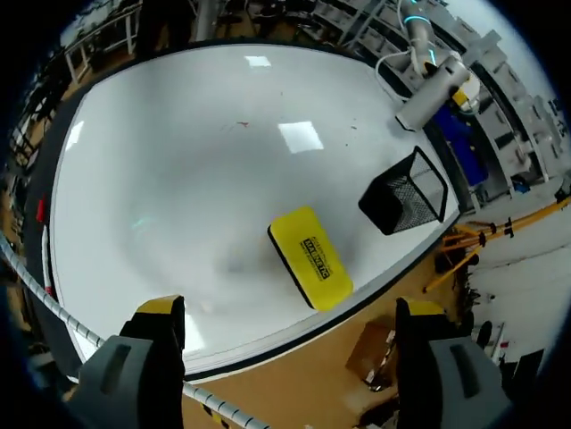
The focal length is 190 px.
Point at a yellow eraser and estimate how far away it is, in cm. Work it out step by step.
Position in the image: (298, 236)
Endpoints: (289, 271), (334, 247)
Apparent span = sqrt((334 - 289)^2 + (271 - 247)^2) = 51 px
Actual span: about 5.4 cm
Distance = focal length * actual span / apparent span = 190 * 5.4 / 51 = 20.1 cm
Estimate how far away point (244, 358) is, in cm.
16.0
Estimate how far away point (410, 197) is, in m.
0.187
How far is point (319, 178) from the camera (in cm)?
24.6
